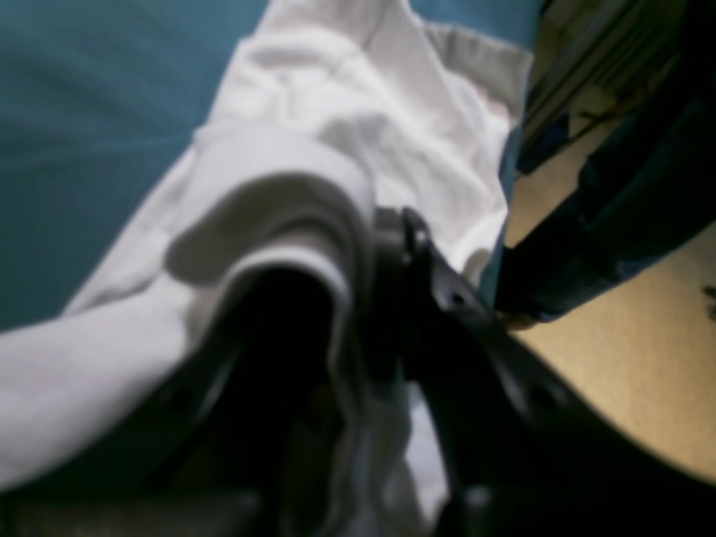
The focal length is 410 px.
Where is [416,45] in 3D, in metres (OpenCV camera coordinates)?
(0.042, -0.159, 0.289)

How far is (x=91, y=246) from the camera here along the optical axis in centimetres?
19.4

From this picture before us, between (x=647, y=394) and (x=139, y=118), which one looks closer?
(x=139, y=118)

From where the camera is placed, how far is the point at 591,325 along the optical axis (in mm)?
1327

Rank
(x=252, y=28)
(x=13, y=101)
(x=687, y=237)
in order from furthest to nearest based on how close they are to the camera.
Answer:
1. (x=687, y=237)
2. (x=252, y=28)
3. (x=13, y=101)

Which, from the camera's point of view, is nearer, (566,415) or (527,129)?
(566,415)

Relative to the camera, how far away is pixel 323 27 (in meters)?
0.30

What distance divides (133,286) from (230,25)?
207 millimetres

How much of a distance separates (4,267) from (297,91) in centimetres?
17.7

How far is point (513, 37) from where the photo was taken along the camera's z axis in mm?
409

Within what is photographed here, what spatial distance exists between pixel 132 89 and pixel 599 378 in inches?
55.49

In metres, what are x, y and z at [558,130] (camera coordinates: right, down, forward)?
(0.403, -0.278, 0.802)

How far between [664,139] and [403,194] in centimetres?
68.6

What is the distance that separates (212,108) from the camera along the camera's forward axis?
0.823ft

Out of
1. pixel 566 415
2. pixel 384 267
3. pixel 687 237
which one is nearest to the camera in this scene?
pixel 566 415

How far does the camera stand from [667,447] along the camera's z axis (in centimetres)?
120.3

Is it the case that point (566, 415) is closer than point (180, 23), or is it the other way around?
point (566, 415)

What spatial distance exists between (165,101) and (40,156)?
0.237ft

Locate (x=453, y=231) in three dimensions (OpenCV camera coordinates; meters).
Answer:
(0.056, -0.021, 0.234)

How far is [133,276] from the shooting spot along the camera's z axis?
178 mm

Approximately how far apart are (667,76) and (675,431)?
1.13 metres

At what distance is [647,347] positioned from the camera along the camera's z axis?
136.5 centimetres

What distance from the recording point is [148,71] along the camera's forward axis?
0.25 m
